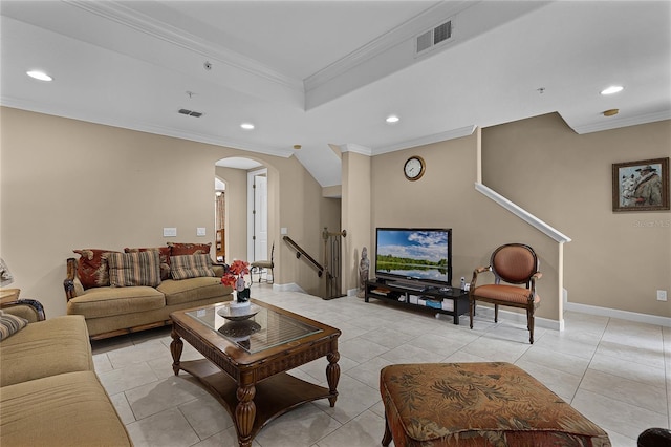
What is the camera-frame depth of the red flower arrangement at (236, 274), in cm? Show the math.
Opposite edges: (240, 259), (233, 289)
True size parallel to the image plane ≈ 22.6 cm
Size in pixels = √((240 − 233)² + (289 − 259)²) = 31 px
Focal length ≈ 300 px
Depth = focal length × true size ÷ size in pixels = 300 × 22.6 ÷ 31 = 218.7 cm
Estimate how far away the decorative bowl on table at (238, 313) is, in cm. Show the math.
Opposite edges: (217, 312), (260, 309)
True size parallel to the image plane ≈ 31.7 cm
Size in pixels = √((260 − 217)² + (312 − 309)²) = 43 px
Depth = focal length × true size ÷ size in pixels = 300 × 31.7 ÷ 43 = 221.2 cm
